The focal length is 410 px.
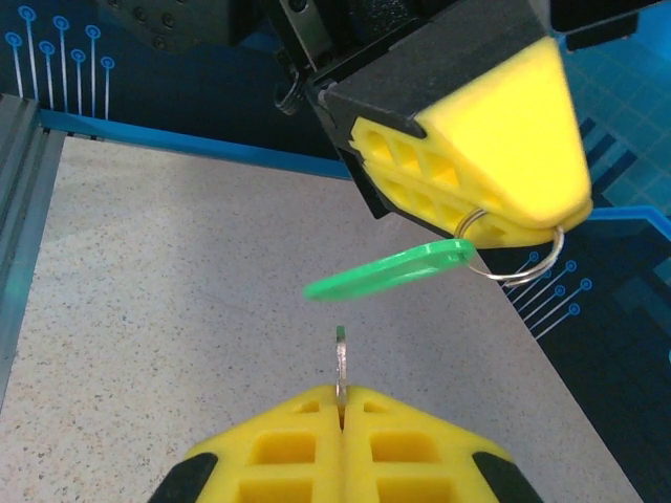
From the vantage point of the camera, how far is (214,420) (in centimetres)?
39.4

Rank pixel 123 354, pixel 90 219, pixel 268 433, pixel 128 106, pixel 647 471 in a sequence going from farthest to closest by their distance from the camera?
pixel 128 106 > pixel 647 471 > pixel 90 219 > pixel 123 354 > pixel 268 433

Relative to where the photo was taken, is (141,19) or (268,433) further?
(141,19)

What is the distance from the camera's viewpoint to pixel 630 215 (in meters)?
0.573

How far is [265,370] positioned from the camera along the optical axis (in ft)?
1.485

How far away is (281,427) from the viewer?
73 millimetres

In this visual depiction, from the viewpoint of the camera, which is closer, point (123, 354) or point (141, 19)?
point (141, 19)

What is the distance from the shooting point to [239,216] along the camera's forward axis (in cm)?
60.9

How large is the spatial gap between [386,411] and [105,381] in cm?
38.6

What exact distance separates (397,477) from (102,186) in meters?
0.596

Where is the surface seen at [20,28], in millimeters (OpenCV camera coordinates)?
(-419, -300, 539)

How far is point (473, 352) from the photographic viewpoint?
601mm

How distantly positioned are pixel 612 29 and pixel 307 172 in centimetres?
66.5

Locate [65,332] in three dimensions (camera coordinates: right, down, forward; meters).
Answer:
(-0.264, 0.075, 0.395)

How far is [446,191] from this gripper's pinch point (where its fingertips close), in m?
0.058

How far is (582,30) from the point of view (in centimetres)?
14.6

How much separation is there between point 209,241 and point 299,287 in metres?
0.136

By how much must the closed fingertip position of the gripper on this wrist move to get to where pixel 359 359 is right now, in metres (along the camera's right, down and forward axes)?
(0.026, 0.096, 0.420)

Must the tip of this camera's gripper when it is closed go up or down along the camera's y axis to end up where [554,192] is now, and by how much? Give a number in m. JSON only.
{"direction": "up", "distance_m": 0.048}

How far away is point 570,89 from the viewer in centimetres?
66.3

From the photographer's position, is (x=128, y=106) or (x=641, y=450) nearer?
(x=641, y=450)

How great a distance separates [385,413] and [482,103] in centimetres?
6.8

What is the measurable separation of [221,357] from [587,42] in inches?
16.13

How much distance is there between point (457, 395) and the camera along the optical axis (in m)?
0.534

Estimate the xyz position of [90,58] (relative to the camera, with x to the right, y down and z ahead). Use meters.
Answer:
(-0.356, -0.286, 0.587)

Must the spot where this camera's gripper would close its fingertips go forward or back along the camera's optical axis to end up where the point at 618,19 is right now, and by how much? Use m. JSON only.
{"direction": "forward", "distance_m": 0.049}

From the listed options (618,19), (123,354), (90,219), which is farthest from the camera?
(90,219)
